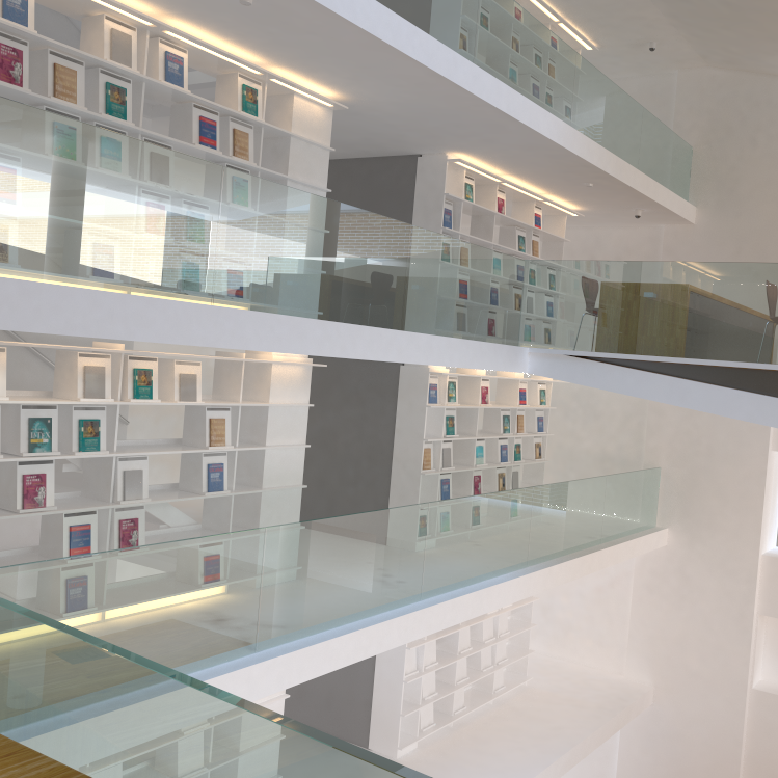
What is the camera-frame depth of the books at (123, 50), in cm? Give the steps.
Edges: (122, 31), (121, 64)
Real size parallel to the image plane ≈ 20.4 cm
Size in pixels = √((122 − 121)² + (64 − 31)²) = 33 px
Focal length ≈ 920 px
Distance = focal length × real size ÷ size in pixels = 920 × 20.4 ÷ 33 = 568.7 cm
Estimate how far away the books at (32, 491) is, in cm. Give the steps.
Edges: (34, 473), (34, 508)
Real size parallel to the image plane ≈ 20.9 cm
Size in pixels = 508 − 473 = 35 px
Distance = focal length × real size ÷ size in pixels = 920 × 20.9 ÷ 35 = 549.4 cm
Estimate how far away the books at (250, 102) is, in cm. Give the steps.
Edges: (250, 86), (249, 114)
Real size parallel to the image plane ≈ 20.2 cm
Size in pixels = √((250 − 249)² + (114 − 86)²) = 28 px
Distance = focal length × real size ÷ size in pixels = 920 × 20.2 ÷ 28 = 663.7 cm
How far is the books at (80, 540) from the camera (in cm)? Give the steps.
Edges: (80, 524), (80, 555)
Real size parallel to the image plane ≈ 19.2 cm
Size in pixels = 555 − 524 = 31 px
Distance = focal length × real size ÷ size in pixels = 920 × 19.2 ÷ 31 = 569.8 cm
